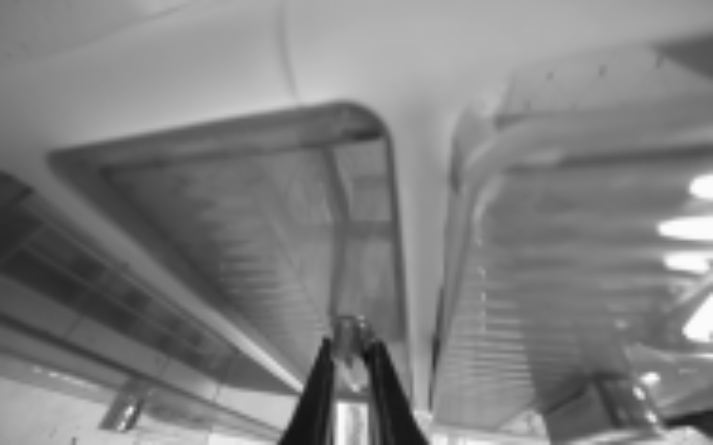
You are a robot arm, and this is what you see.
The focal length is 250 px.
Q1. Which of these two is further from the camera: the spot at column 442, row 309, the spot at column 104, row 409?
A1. the spot at column 104, row 409

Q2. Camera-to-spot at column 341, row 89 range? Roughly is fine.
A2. 45 millimeters

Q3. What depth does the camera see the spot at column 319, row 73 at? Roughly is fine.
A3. 44 millimeters

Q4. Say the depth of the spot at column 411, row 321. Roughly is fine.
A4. 91 millimeters

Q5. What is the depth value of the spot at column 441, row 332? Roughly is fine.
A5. 94 millimeters

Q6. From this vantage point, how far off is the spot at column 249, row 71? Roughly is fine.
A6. 45 millimeters

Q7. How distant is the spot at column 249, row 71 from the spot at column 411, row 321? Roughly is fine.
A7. 86 millimeters

